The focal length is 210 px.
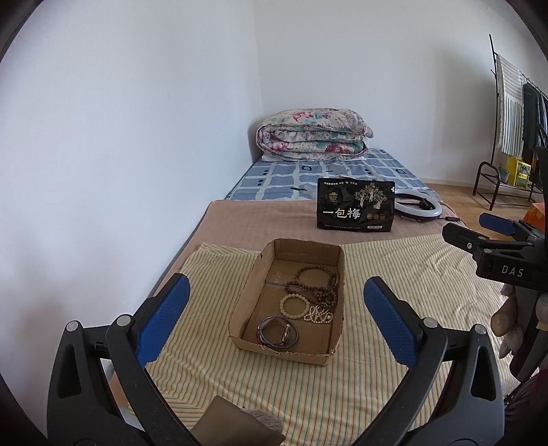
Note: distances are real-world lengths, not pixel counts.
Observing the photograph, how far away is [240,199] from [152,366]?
0.699 m

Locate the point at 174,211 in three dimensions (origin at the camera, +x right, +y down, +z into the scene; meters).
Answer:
(-0.287, -0.015, 0.561)

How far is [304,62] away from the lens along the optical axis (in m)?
1.353

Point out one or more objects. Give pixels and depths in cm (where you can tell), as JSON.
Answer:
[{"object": "shallow cardboard box", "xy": [247, 297], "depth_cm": 37.1}, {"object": "black snack bag", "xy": [355, 207], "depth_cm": 58.0}, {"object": "clothes rack", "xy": [495, 108]}, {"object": "cream bead bracelet", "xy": [294, 305]}, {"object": "folded floral quilt", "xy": [311, 133], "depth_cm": 122.3}, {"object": "brown bead string", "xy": [318, 283]}]

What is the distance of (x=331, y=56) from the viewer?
1290mm

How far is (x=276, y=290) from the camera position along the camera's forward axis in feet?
1.404

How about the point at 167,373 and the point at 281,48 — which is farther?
the point at 281,48

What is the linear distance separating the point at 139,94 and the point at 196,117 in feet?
0.932

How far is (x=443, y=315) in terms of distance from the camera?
11.78 inches

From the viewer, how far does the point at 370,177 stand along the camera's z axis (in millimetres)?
1012

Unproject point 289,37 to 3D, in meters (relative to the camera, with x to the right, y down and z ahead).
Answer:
(0.118, -1.440, 1.244)

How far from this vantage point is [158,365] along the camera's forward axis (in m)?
0.268

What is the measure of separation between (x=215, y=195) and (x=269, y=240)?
366 millimetres

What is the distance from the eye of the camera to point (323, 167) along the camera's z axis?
3.836ft

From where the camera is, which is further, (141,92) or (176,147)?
(176,147)

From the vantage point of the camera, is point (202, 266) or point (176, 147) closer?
point (202, 266)

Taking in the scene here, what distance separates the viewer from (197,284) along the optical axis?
0.448 m

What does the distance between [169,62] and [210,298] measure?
639mm
